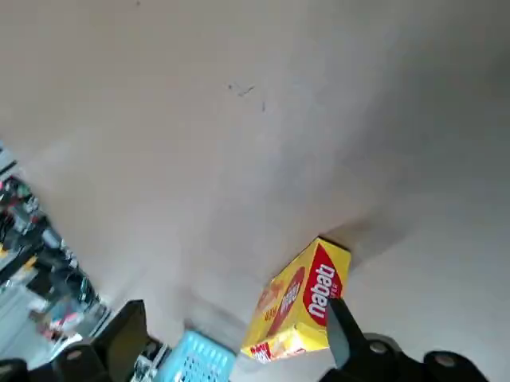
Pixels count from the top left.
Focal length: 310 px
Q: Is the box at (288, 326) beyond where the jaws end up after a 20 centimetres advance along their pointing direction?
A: No
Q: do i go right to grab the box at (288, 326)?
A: Yes
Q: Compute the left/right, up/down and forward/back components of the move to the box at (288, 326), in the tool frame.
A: Right: 3.6 centimetres; down: 7.3 centimetres; forward: 10.1 centimetres
